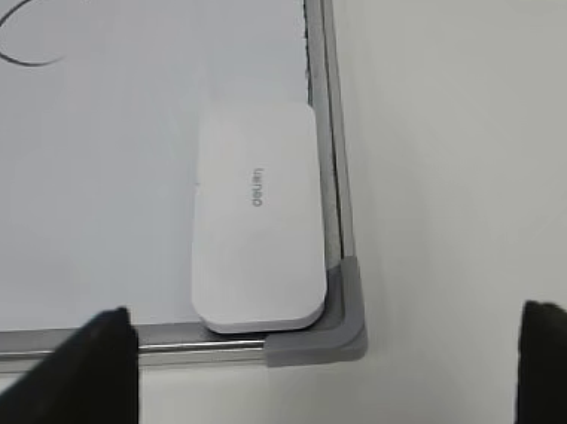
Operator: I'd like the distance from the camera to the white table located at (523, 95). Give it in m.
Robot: 0.431
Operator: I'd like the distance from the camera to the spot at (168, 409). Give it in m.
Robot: 0.333
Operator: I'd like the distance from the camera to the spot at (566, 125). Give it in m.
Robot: 0.416
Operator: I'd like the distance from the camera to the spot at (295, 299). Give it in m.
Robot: 0.347
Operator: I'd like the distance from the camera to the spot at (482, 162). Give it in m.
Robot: 0.403
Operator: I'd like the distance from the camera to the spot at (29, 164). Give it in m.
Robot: 0.409
